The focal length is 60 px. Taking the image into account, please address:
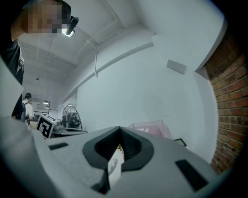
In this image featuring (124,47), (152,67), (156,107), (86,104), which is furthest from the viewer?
(86,104)

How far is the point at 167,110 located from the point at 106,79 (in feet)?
3.32

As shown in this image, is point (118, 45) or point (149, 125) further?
point (118, 45)

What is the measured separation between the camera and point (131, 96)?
2.432 feet

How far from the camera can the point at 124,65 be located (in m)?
0.87

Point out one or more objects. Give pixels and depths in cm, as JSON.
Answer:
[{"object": "organizer", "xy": [149, 128], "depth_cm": 50.2}]

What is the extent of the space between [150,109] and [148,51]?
33.60 inches

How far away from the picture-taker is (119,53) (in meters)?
0.90

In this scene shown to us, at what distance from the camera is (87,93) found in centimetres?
122.2

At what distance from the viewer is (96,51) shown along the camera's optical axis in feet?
4.19

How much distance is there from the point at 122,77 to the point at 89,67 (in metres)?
1.15

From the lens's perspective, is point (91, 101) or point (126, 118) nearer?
point (126, 118)

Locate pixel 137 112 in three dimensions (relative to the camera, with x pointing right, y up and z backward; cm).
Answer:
(17.2, -16.4, -67.8)

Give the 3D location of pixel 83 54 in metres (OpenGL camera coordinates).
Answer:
(-1.389, 1.555, -1.535)

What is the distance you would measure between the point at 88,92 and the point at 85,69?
2.580ft

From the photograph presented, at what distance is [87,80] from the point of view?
1.32 m

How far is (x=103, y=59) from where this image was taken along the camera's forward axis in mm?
1068

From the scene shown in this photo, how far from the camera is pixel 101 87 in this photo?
3.376 feet
